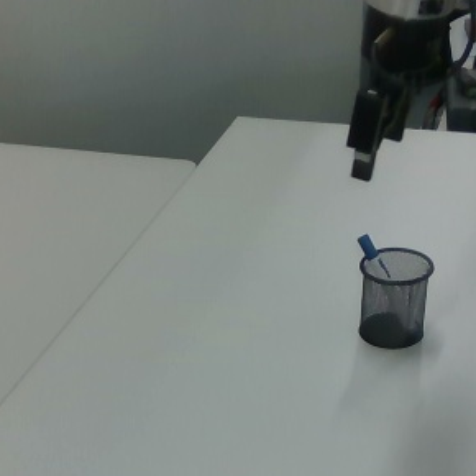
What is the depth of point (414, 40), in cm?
93.7
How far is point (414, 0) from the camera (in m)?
0.90
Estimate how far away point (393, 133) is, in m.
1.09
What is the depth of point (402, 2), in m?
0.91
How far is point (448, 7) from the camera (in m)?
0.92
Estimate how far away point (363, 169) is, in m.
1.02
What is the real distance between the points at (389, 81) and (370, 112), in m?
0.04
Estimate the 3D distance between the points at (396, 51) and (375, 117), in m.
0.06
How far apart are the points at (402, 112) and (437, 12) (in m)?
0.17
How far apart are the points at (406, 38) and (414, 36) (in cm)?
0.8
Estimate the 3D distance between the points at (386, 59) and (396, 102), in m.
0.05
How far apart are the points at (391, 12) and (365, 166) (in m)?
0.15
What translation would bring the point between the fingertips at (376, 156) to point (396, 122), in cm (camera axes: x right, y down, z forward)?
2.4, -4.0, 1.3
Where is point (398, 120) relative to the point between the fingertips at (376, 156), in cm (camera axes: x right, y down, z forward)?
2.5, -4.1, 1.0
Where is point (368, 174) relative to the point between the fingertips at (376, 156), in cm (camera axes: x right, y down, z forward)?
-1.6, 2.8, -3.9
